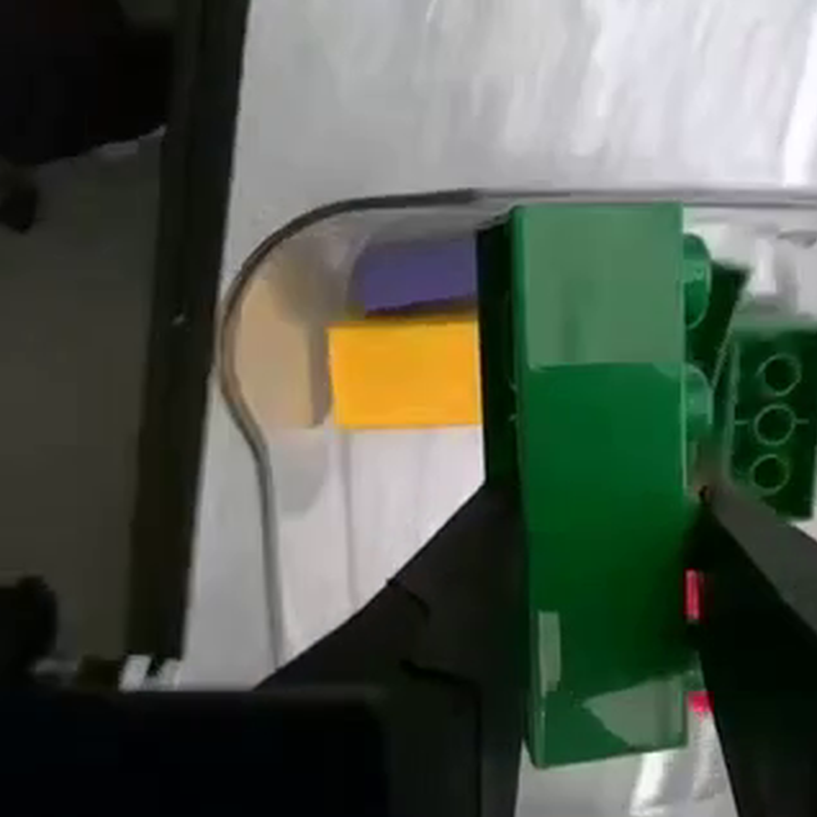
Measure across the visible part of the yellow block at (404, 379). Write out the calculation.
True span ≈ 3.0 cm
Opposite edges: (402, 319), (407, 427)
Span in pixels = √((407 - 402)² + (427 - 319)²) = 108 px
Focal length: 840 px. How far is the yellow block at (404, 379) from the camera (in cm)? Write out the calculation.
Distance = focal length · true span / span in pixels = 840 · 3.0 / 108 = 23.3 cm
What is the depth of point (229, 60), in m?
0.236
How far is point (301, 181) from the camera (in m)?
0.247
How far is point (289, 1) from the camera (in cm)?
23.4
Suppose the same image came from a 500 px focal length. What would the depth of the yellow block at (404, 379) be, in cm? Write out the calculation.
Distance = focal length · true span / span in pixels = 500 · 3.0 / 108 = 13.9 cm
